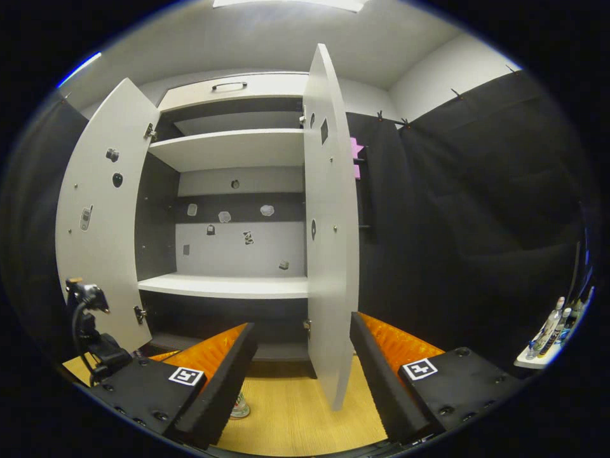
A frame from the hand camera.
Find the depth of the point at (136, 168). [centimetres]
38.2 cm
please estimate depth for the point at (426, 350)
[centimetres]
7.5 cm
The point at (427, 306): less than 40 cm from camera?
nope
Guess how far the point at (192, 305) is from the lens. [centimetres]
68.0 cm
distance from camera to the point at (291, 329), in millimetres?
622 mm
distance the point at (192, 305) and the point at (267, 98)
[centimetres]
88.4 cm
